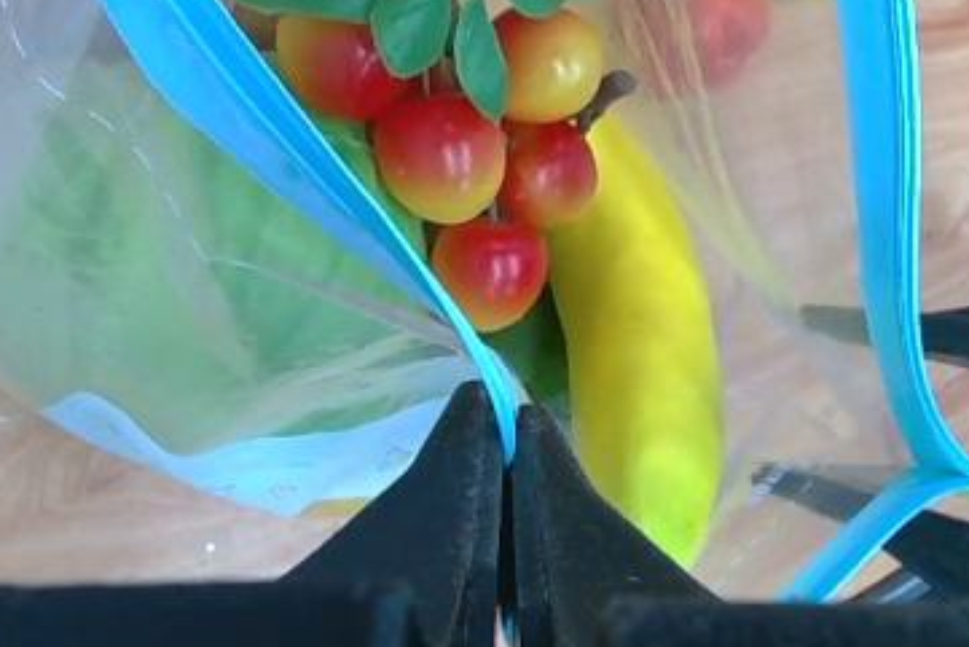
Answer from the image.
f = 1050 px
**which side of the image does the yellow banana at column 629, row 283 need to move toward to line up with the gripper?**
Left

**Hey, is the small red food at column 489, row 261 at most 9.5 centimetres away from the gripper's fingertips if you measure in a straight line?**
Yep

